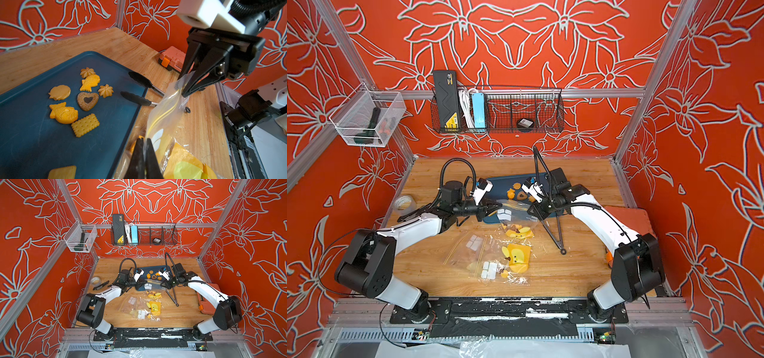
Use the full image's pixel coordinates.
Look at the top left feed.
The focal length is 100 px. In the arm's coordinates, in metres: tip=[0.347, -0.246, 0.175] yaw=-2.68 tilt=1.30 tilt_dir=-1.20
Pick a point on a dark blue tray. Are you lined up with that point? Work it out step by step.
Dark blue tray: at (30, 139)
Spot straight below the gripper: (121, 172)
Error right in the picture ≈ -0.171 m
Error up in the picture ≈ 0.036 m
Picture right, in the arm's axes = (cos(yaw), sin(yaw)) = (cos(-2.68), sin(-2.68)) = (-0.895, -0.445)
Picture up, in the arm's axes = (-sin(yaw), cos(yaw)) = (0.445, -0.895)
Move = error right × picture right + error up × picture up = -0.171 × (-0.895, -0.445) + 0.036 × (0.445, -0.895) = (0.169, 0.044) m
New position = tip + move = (0.347, -0.246) + (0.169, 0.044) = (0.516, -0.202) m
Length of the move = √(0.169² + 0.044²) = 0.175 m
Lined up (within 0.02 m)? 0.175 ≥ 0.02, so no
